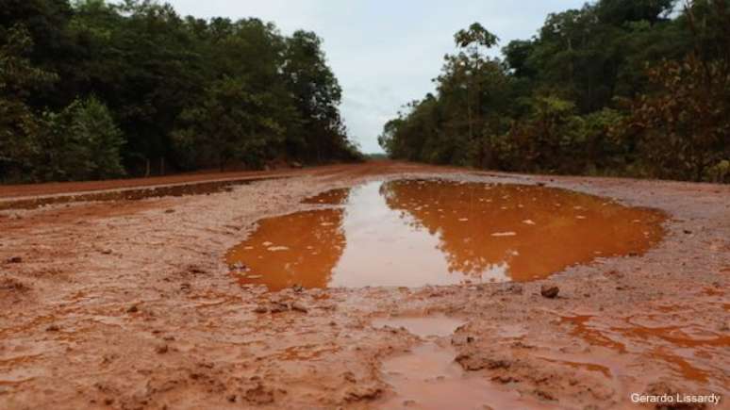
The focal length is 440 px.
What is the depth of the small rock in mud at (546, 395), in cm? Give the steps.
Edge pixels: (534, 390), (557, 399)
Actual span ≈ 11.0 cm
Span in pixels = √((557 - 534)² + (399 - 390)²) = 25 px
Depth = focal length · actual span / span in pixels = 440 · 11.0 / 25 = 193.6 cm
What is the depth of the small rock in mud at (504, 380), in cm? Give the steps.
Edge pixels: (491, 379), (518, 381)
Actual span ≈ 12.9 cm
Span in pixels = √((518 - 491)² + (381 - 379)²) = 27 px
Depth = focal length · actual span / span in pixels = 440 · 12.9 / 27 = 210.2 cm
